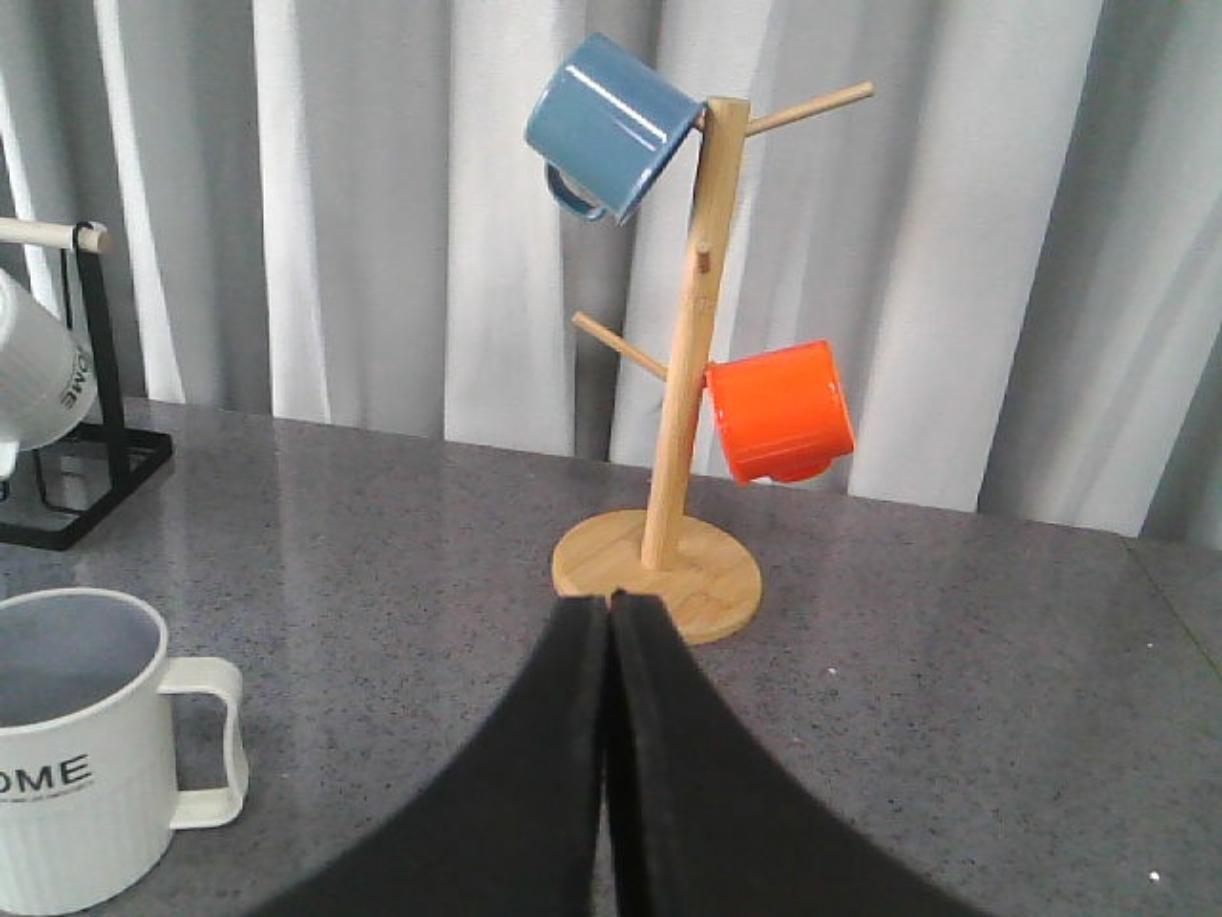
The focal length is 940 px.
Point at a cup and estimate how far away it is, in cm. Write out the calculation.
Location: (608, 123)
Edge pixels: (543, 93), (658, 172)
Size in the image = √((658 - 543)² + (172 - 93)²) = 140 px
True size ≈ 6.8 cm
Distance from the camera = focal length · true size / size in the image = 940 · 6.8 / 140 = 45.7 cm
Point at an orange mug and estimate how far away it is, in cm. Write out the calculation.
Location: (778, 400)
Edge pixels: (766, 354), (797, 480)
Size in the image = √((797 - 766)² + (480 - 354)²) = 130 px
True size ≈ 7.2 cm
Distance from the camera = focal length · true size / size in the image = 940 · 7.2 / 130 = 52.1 cm
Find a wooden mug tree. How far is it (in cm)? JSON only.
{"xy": [655, 549], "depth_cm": 57.4}
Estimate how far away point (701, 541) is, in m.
0.611
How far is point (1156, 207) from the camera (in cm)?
59.5
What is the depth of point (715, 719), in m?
0.082
